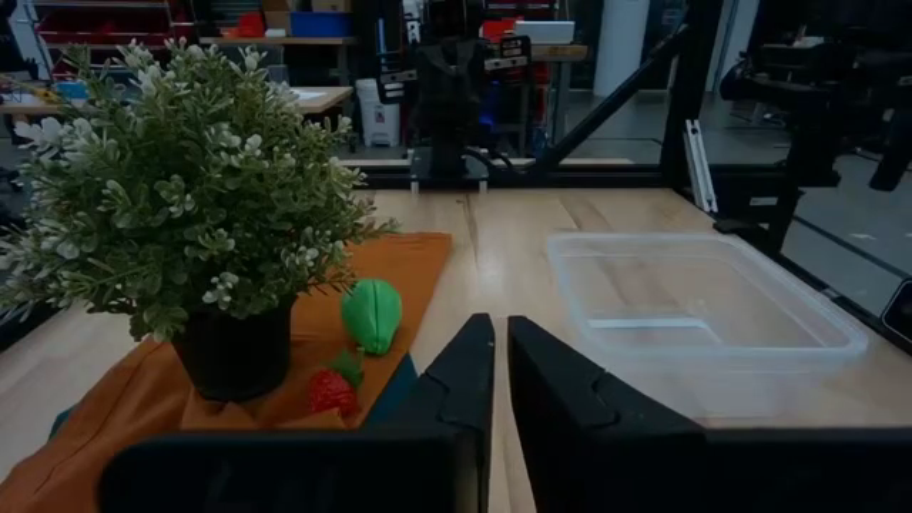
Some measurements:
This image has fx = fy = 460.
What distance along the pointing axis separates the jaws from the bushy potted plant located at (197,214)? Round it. Around 4 inches.
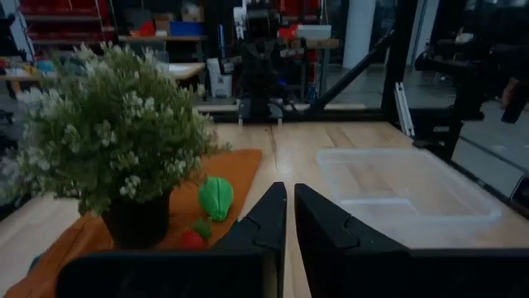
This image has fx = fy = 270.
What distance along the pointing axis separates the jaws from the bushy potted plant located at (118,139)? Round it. Around 4 inches.
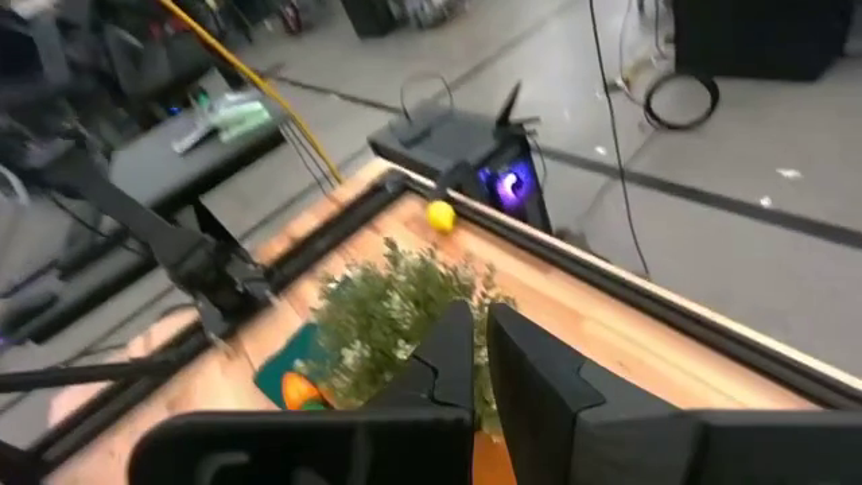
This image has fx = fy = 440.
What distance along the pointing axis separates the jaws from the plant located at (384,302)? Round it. Around 8 inches.
